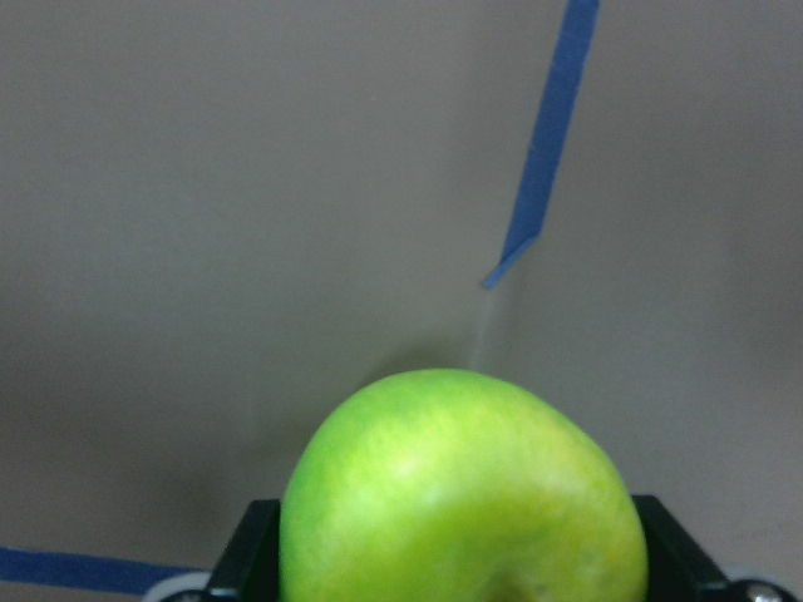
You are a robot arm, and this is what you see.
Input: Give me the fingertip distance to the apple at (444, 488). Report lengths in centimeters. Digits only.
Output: 5.5
